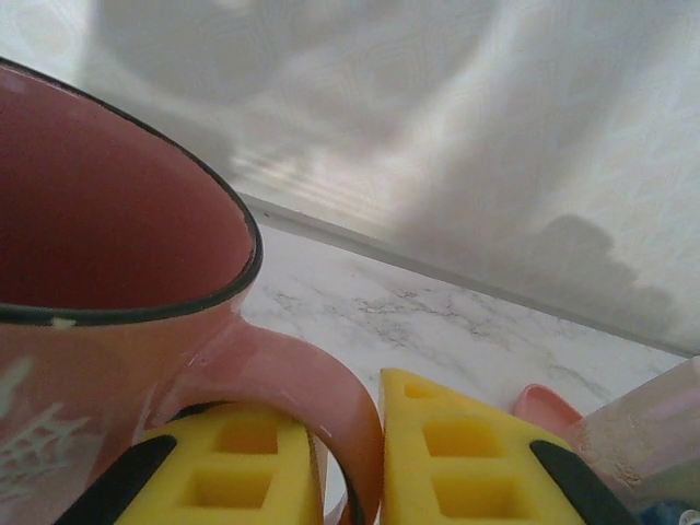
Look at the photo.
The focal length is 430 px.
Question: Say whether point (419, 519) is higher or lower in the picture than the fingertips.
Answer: lower

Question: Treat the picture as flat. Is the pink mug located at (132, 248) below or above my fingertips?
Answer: above

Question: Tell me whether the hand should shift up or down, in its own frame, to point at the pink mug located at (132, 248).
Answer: up

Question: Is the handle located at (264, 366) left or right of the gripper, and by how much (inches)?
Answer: left: 0.6 inches

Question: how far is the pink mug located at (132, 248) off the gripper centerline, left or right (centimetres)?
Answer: left: 5.8 centimetres

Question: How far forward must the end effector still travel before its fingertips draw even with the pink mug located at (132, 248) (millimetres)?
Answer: 30 millimetres

